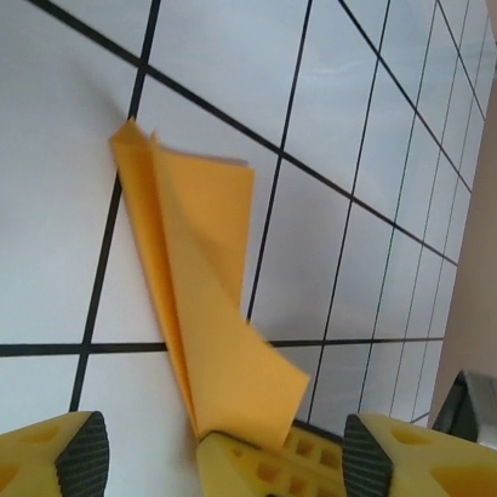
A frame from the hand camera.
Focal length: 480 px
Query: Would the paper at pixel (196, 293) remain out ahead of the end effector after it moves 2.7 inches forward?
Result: yes
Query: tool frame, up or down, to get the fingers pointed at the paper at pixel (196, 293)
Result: down
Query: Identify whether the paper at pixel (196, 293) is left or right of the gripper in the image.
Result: left
